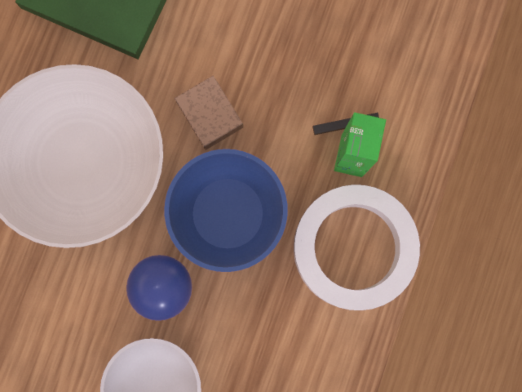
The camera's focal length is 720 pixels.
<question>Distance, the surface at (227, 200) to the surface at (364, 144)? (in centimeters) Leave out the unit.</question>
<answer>15</answer>
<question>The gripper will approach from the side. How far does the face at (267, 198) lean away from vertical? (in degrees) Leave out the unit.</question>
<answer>35</answer>
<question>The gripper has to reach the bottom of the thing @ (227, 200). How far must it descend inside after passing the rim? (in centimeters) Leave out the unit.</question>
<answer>3</answer>
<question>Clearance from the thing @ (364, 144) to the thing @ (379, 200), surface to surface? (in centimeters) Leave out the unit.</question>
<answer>1</answer>
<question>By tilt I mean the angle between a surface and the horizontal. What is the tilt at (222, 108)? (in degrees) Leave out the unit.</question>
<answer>0</answer>
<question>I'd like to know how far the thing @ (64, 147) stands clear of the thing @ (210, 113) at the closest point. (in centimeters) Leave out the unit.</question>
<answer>3</answer>
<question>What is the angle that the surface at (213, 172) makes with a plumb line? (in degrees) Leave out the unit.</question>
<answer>34</answer>
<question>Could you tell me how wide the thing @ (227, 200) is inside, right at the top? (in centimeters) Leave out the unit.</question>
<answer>10</answer>
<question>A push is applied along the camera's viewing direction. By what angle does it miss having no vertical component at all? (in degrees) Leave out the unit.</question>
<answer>83</answer>
